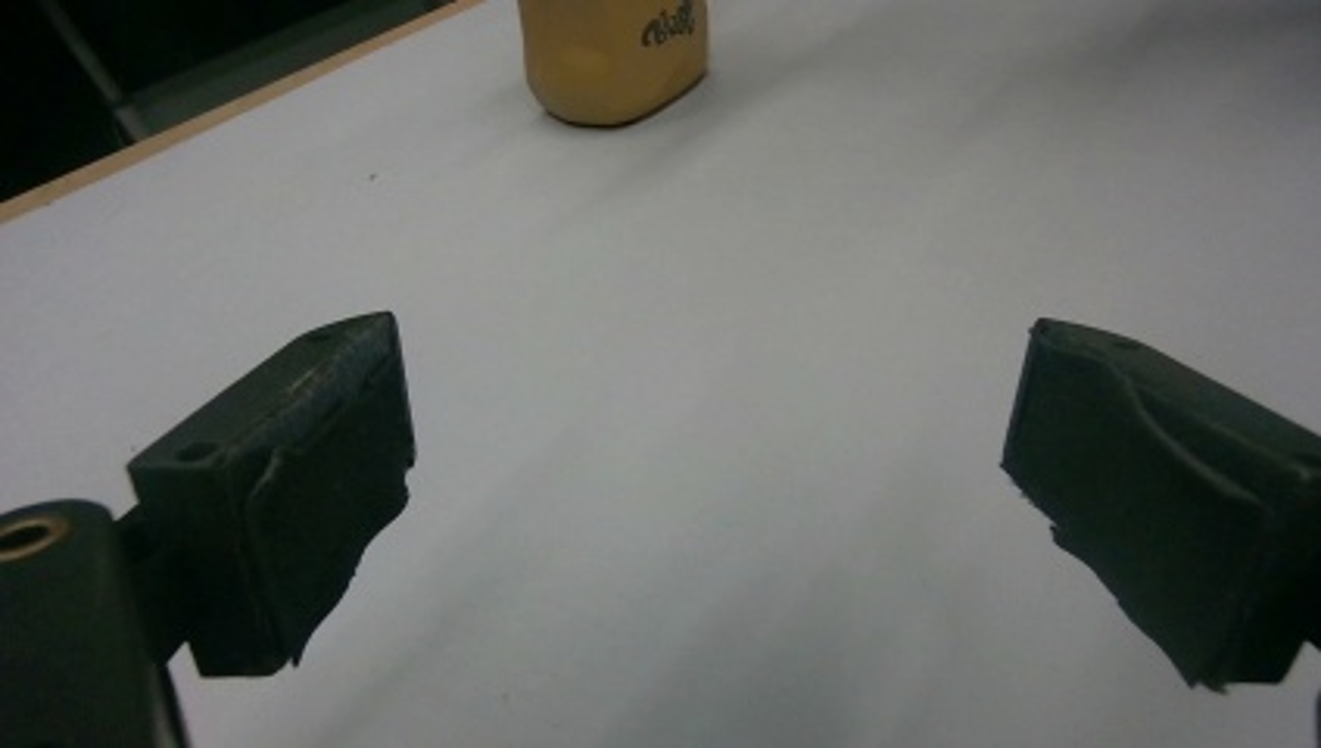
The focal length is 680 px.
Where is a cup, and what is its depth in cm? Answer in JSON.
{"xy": [612, 54], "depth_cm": 26.6}
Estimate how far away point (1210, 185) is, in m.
0.208
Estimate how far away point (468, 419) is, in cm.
18.3
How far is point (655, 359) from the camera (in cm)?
18.9
